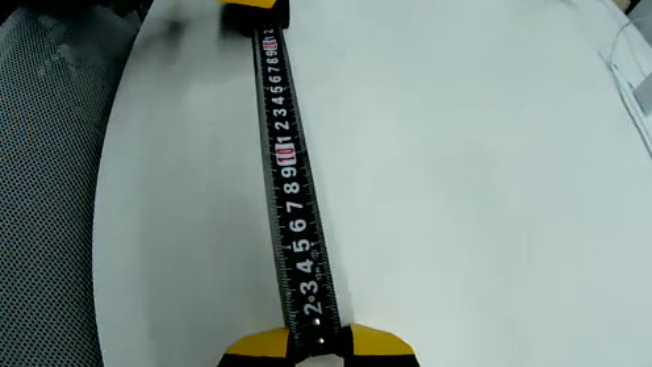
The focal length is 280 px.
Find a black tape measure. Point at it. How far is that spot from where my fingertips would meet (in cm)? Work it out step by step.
Where the fingertips would meet: at (328, 314), depth ~ 12.5 cm
Black tape measure: at (304, 274), depth ~ 11.5 cm
Ahead = object depth - fingertip depth = 11.5 - 12.5 = -1.0 cm
Right of the fingertips ~ -1.1 cm
Down from the fingertips ~ -2.5 cm
Total distance = sqrt(ahead**2 + right**2 + down**2) = sqrt((-1.0)**2 + (-1.1)**2 + (-2.5)**2) = 2.9 cm
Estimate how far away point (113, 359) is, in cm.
12.3
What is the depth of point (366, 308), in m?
0.13
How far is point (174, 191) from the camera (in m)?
0.16
